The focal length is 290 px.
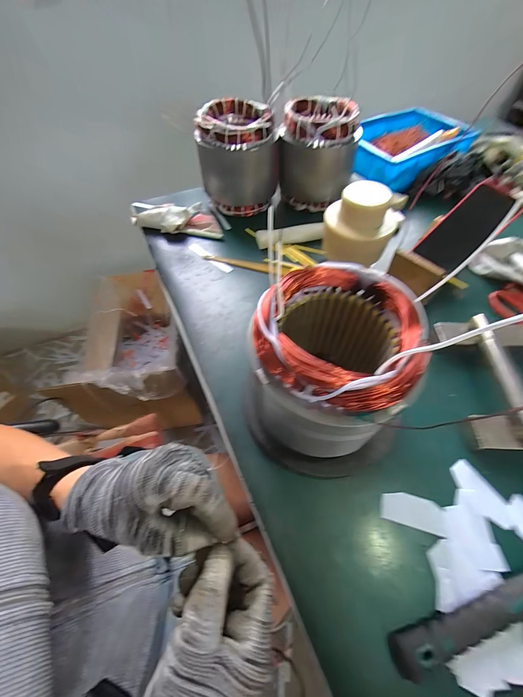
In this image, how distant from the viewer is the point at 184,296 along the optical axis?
0.48m

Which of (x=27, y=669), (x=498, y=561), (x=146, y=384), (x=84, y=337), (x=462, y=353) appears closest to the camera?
(x=27, y=669)

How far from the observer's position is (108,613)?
0.30m

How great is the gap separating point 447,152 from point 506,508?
695 millimetres

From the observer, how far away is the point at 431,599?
0.882 ft

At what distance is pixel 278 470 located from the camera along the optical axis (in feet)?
1.10

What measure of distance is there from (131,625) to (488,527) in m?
0.39

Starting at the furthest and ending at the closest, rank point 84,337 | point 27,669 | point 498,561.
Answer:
point 84,337 → point 498,561 → point 27,669

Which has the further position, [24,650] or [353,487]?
[353,487]

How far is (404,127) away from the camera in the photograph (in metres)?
0.69

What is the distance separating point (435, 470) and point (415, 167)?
2.006 ft

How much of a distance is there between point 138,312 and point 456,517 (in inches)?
40.21

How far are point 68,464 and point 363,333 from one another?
30.6cm

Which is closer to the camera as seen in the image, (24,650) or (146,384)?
(24,650)

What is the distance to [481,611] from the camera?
24.7 centimetres

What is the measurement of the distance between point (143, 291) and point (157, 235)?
0.52 m

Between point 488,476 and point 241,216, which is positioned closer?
point 488,476

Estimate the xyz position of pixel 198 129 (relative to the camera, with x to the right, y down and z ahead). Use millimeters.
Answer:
(-107, -373, 474)

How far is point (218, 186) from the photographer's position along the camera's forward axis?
626mm

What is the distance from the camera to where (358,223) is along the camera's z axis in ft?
1.42

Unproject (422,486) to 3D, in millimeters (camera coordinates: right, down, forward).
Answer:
(179, 151, 317)

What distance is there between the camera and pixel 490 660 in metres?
0.24

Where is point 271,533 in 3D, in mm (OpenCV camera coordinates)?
(11, 193, 306)
